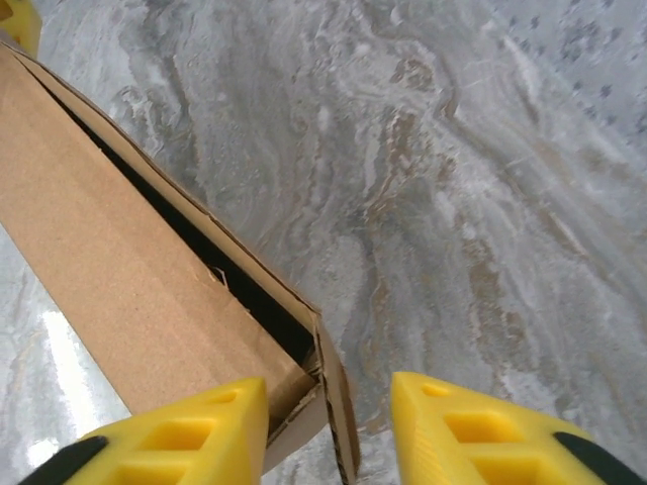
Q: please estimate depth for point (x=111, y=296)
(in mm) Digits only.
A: 132
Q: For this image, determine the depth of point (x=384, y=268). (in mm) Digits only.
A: 353
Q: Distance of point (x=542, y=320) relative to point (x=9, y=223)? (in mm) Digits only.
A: 367
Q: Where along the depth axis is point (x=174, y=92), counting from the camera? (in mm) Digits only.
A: 428
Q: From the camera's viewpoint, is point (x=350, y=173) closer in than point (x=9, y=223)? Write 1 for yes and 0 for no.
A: 0
